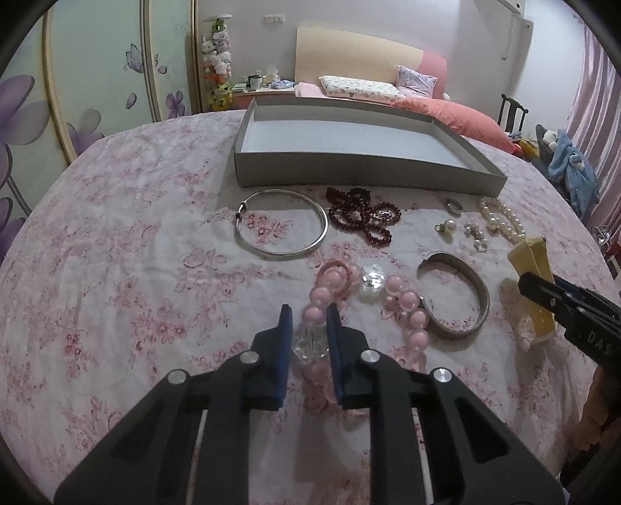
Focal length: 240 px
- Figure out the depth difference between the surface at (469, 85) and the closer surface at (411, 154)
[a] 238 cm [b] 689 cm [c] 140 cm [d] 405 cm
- [c] 140 cm
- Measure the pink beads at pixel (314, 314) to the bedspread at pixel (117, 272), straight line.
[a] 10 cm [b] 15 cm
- [b] 15 cm
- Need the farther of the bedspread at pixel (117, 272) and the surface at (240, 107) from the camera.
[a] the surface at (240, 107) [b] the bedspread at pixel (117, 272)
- [a] the surface at (240, 107)
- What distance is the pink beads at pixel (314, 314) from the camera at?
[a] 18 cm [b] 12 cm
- [b] 12 cm
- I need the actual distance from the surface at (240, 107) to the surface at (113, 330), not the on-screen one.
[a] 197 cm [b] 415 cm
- [a] 197 cm
